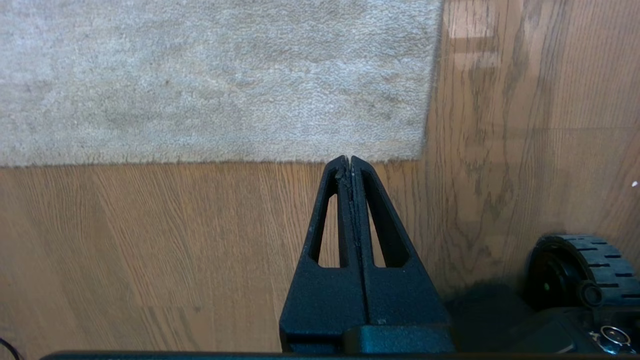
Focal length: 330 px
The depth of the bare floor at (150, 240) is 0.545 meters.
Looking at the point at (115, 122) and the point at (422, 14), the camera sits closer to the point at (422, 14).
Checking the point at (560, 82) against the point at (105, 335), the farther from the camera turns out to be the point at (105, 335).
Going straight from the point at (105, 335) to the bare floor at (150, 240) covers 0.276 meters.
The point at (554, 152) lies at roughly 0.451 meters from the camera.
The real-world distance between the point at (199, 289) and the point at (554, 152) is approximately 0.613 meters.
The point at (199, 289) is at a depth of 0.584 meters.
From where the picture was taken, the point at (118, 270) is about 0.578 meters away.
